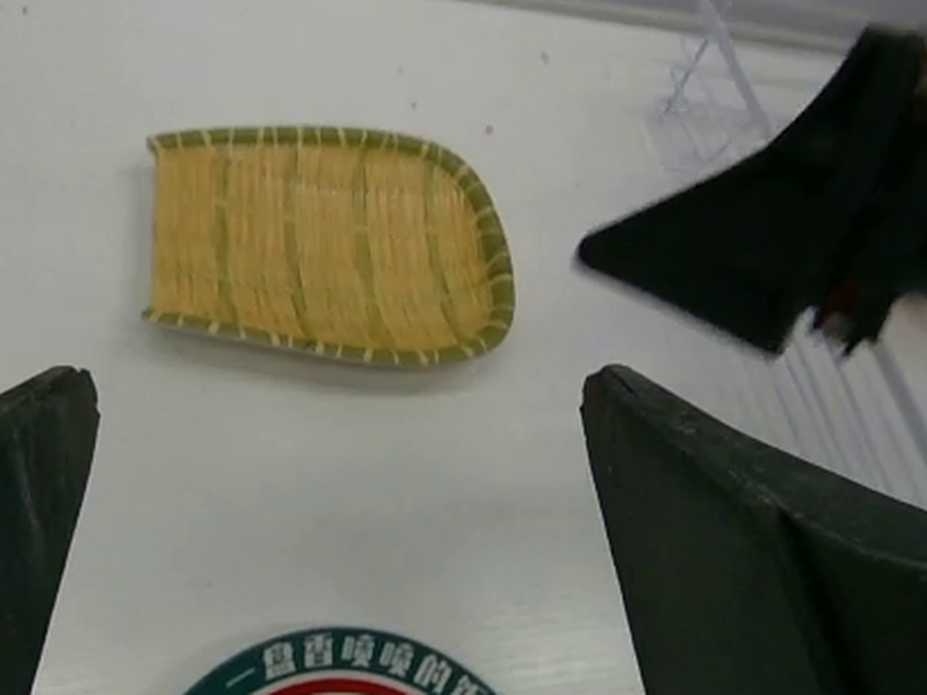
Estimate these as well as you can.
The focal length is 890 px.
The yellow-green ribbed fan-shaped plate seen at x=335, y=241: how far in front of the fingers, along the direction the hand points in inches?
approximately 10.8 inches
The yellow-green ribbed fan-shaped plate seen at x=335, y=241, left of the hand or right of it?
left
